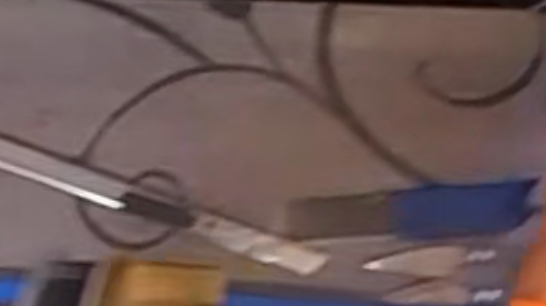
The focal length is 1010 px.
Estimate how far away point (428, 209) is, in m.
0.386
